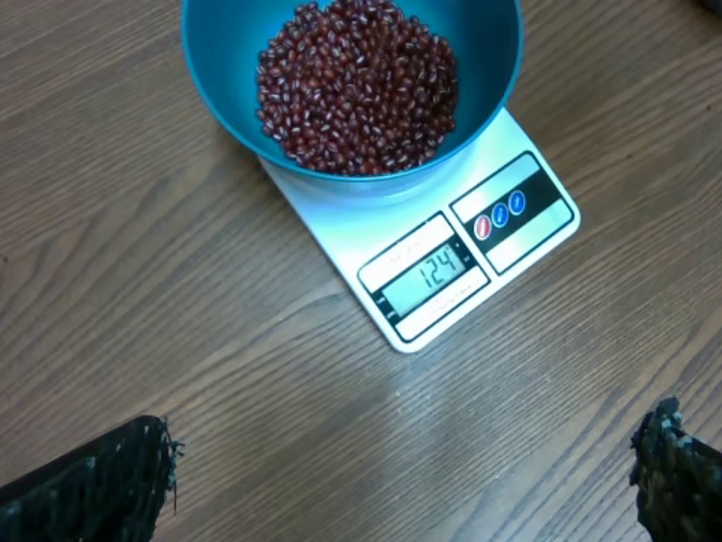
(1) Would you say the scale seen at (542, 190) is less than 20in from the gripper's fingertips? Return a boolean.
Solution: true
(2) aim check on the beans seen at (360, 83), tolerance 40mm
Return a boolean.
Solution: false
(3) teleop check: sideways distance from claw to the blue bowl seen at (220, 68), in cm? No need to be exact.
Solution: left by 10cm
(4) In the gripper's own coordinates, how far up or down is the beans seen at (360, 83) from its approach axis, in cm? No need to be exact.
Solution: up by 5cm
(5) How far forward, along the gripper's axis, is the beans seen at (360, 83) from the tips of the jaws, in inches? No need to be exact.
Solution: around 9in
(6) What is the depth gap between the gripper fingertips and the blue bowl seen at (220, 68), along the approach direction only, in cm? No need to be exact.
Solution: around 20cm
